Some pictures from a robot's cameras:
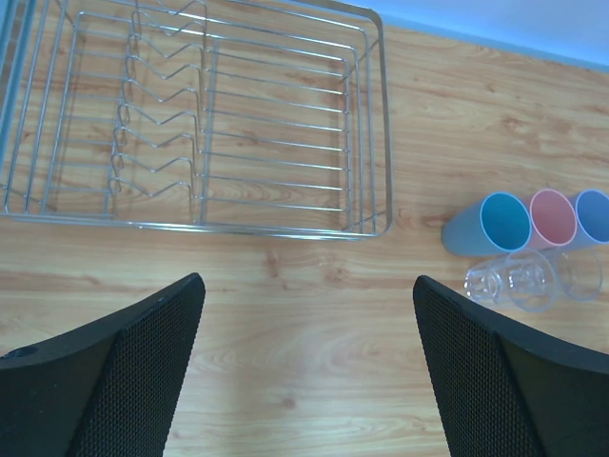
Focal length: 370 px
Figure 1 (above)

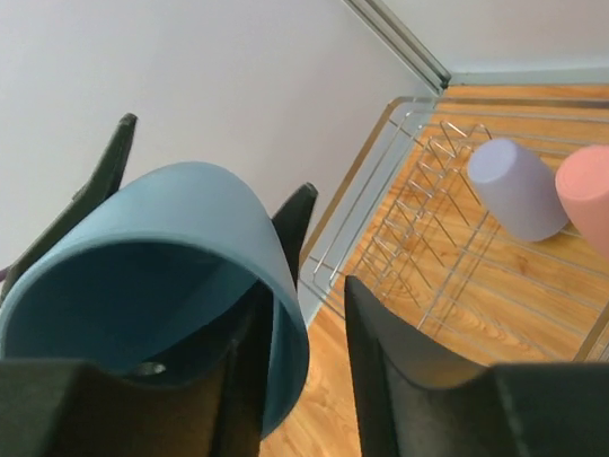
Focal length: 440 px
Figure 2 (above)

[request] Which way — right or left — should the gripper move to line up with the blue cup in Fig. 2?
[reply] Left.
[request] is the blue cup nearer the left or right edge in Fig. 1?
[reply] Right.
